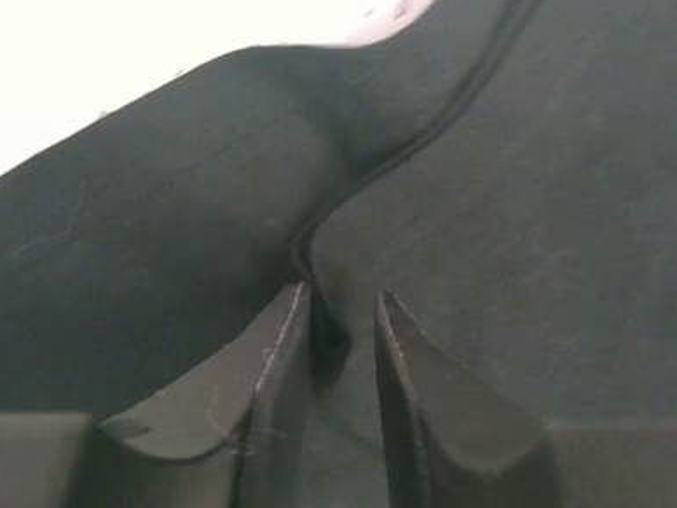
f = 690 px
Report the depth value at the spot at <70, 96>. (in inches) No need to be exact.
Somewhere near 5 inches.
What's the depth of the spot at <121, 164> in this frame? (in inches) No need to be exact.
About 6 inches.
Please report the distance between the lens and the spot at <363, 203>. (in inches) No need to be exact.
Around 7 inches.
What's the distance to the spot at <363, 503> from the camera position? (in inches) No need to be exact.
About 7 inches.
What is the true 3D distance from the spot at <363, 503> to the spot at <363, 203>? (in inches) No need to be exact.
Roughly 3 inches in a straight line.
depth from camera for the spot at <28, 267>
(in inches) No need to be exact.
6 inches from the camera.
i need the depth for the spot at <133, 306>
(in inches) No need to be exact.
Estimated at 6 inches.
